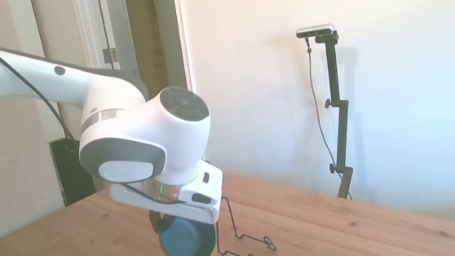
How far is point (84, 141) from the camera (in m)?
0.399
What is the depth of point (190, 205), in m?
0.550
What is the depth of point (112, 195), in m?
0.560
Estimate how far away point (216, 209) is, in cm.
53.1
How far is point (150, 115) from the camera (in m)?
0.403
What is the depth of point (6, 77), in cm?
39.8
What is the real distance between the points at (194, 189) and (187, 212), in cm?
8.7
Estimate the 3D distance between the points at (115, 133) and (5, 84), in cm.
15.4
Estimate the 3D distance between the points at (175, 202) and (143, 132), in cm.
19.2
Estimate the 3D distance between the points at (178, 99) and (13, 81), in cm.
21.4
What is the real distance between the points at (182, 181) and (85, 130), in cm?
15.6
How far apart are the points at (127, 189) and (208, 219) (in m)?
0.150
